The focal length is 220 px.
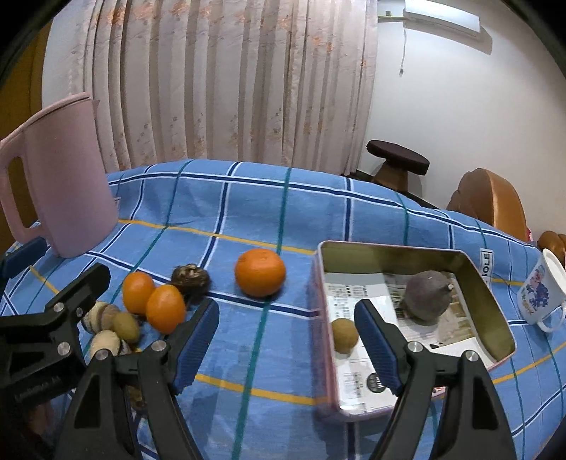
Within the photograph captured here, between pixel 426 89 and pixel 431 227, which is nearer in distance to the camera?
pixel 431 227

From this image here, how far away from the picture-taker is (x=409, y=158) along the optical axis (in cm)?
151.7

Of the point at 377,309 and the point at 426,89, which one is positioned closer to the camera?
the point at 377,309

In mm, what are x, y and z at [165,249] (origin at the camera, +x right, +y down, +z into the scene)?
(-144, 7, 232)

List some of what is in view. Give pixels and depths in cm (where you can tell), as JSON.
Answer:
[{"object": "purple fruit", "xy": [428, 295], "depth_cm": 16.3}, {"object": "cloth tag", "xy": [486, 258]}, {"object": "tin", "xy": [484, 306]}, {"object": "small brown fruit", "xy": [345, 334], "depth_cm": 15.2}, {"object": "mug", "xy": [539, 295]}, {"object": "lone orange", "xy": [260, 272], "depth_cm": 18.5}]

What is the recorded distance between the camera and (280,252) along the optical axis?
0.244m

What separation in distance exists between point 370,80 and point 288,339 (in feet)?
7.894

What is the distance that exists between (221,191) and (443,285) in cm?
27.1

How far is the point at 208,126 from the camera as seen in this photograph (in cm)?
92.8

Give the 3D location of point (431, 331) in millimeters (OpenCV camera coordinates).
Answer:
(148, 89, 171)

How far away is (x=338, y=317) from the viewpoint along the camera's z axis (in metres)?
0.185

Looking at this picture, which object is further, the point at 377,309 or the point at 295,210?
the point at 295,210

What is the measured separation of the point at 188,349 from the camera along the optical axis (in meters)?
0.072

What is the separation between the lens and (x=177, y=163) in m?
0.295

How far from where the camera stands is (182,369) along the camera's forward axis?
6.4 centimetres

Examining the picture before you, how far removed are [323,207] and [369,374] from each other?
18.7cm

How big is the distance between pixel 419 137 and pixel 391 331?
2.443 metres

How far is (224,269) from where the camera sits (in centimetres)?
22.0
